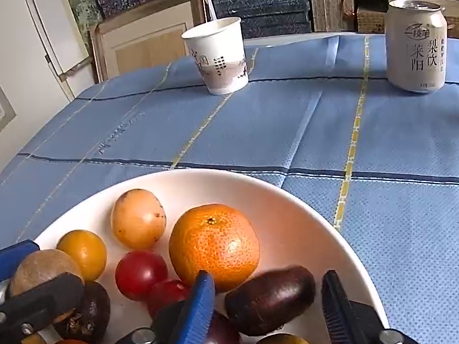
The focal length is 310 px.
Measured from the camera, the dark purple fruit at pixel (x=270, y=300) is 11.2 centimetres away.
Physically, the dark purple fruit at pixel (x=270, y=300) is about 3.9 centimetres in length.
